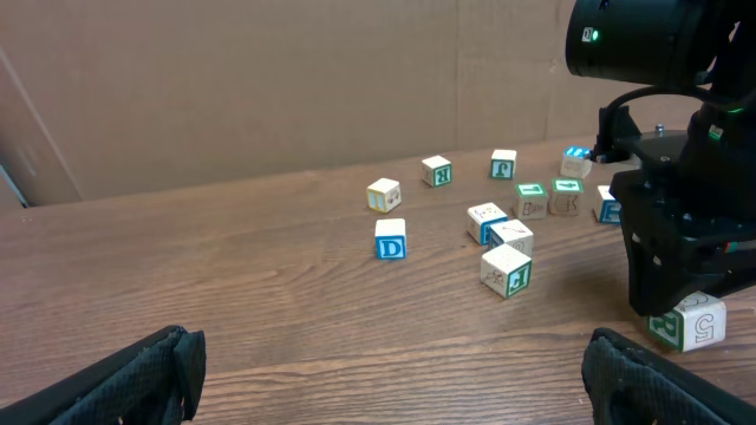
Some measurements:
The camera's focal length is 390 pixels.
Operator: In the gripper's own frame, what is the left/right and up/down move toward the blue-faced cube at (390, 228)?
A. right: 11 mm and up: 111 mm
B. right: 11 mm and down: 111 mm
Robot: B. right: 11 mm and down: 111 mm
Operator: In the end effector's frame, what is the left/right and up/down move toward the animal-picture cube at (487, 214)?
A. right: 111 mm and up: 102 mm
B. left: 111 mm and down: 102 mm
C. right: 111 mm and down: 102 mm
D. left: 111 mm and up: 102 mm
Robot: C. right: 111 mm and down: 102 mm
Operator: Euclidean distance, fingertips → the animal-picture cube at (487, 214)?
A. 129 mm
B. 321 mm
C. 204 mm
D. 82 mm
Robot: B. 321 mm
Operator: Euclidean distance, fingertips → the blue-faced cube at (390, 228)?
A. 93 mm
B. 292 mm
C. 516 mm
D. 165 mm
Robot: B. 292 mm
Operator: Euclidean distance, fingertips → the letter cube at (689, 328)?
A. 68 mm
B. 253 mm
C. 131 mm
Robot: B. 253 mm
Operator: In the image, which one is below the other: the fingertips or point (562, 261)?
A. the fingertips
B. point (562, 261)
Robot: A. the fingertips
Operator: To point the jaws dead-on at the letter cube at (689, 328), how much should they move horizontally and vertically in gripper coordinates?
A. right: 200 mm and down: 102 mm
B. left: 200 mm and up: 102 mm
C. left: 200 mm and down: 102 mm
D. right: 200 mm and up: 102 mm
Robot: A. right: 200 mm and down: 102 mm
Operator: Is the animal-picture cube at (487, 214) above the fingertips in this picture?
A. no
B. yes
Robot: B. yes
